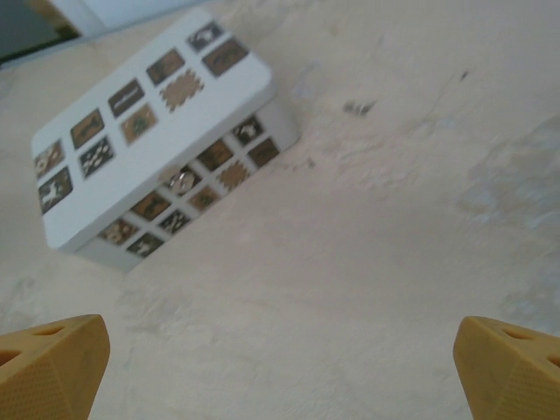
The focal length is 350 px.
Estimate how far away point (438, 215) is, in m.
0.27
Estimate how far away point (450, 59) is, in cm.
33.0
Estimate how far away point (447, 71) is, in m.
0.33
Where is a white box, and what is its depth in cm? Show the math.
Pixel: (193, 102)
Endpoints: (45, 229), (262, 61)
Size in pixels = √((262 - 45)² + (229 - 61)²) = 274 px
Physical size ≈ 24.3 cm
Depth = focal length · physical size / size in pixels = 350 · 24.3 / 274 = 31.0 cm
